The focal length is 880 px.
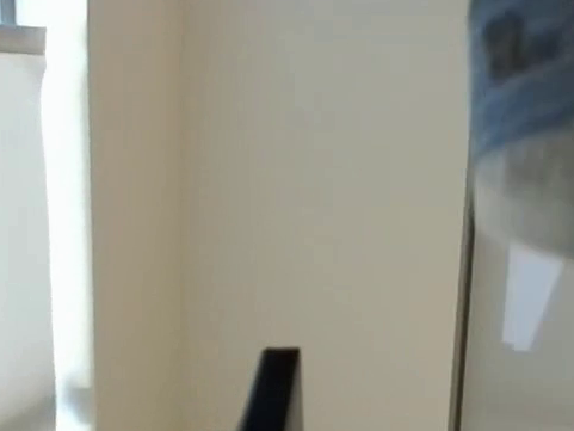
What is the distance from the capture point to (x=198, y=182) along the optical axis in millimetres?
1447

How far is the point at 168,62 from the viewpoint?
1433mm

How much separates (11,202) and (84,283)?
0.155 meters

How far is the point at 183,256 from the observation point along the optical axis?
1480 mm

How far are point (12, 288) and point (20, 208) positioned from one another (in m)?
0.117

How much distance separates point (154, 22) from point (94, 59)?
0.131 meters

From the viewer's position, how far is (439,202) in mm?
1276

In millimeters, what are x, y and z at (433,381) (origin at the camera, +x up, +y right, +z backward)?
(-255, 226, -1319)

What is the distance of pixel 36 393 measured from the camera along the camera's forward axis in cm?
134.1

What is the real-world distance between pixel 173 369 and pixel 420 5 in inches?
28.31

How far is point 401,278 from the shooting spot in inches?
51.72

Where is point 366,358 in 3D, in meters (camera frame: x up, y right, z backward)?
(-0.225, 0.126, -1.357)

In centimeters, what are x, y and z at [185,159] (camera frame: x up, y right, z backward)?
(9.0, -16.2, -145.2)

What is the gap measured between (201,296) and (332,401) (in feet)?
0.923

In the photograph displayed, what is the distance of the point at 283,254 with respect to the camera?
4.577 feet

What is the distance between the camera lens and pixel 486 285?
4.158 feet

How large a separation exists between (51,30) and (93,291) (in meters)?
0.383

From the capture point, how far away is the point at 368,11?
4.231 ft
